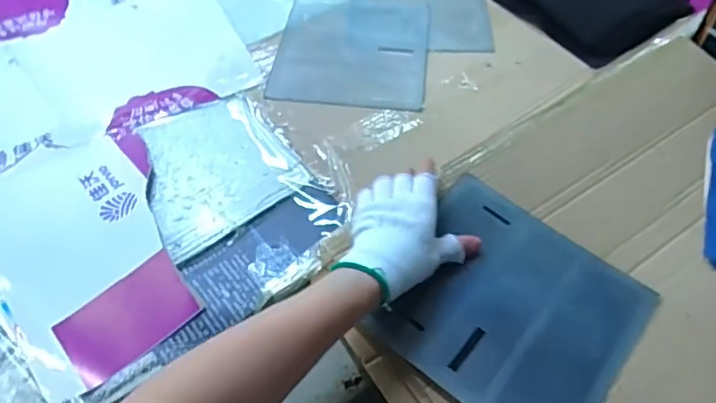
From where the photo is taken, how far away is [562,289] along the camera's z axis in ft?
1.691

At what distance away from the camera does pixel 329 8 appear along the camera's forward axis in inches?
31.16

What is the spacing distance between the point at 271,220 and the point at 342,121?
15.0 centimetres

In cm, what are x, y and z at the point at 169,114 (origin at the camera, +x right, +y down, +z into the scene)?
(-22.6, -10.4, 68.2)

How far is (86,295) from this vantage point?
0.546 meters

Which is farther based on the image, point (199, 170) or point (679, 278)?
point (199, 170)

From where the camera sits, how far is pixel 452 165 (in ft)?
1.931

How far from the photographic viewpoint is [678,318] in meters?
0.490

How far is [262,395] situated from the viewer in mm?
383

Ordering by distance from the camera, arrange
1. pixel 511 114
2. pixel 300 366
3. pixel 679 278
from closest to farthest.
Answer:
1. pixel 300 366
2. pixel 679 278
3. pixel 511 114

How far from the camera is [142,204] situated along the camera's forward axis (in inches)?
23.48

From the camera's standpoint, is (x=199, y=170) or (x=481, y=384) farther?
(x=199, y=170)

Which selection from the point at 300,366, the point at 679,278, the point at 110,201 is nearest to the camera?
the point at 300,366

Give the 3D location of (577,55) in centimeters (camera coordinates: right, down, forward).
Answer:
(29.2, -19.4, 73.8)

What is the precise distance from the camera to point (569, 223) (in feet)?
1.864

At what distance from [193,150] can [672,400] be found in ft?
1.751

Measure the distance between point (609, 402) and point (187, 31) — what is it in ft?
2.223

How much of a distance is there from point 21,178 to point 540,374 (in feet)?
1.882

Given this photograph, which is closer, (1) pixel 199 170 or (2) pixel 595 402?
(2) pixel 595 402

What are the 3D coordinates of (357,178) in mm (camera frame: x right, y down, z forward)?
(0, -25, 615)

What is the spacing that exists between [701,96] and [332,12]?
1.582ft

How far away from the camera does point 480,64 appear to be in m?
0.730

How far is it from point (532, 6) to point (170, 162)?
1.768 ft
